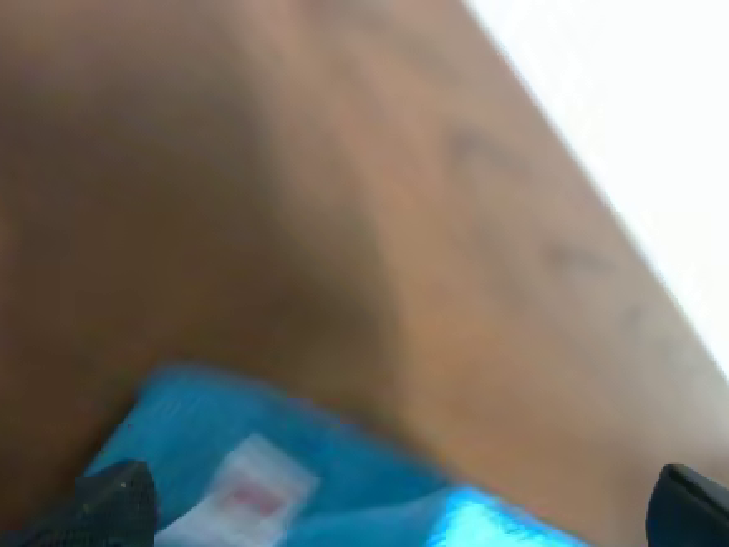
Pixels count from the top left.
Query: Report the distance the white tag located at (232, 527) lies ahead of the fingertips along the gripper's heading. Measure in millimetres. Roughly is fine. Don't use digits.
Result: Twenty-three millimetres.
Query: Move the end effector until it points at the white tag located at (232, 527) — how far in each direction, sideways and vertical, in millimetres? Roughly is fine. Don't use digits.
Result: Left: forty millimetres / down: thirty-seven millimetres.
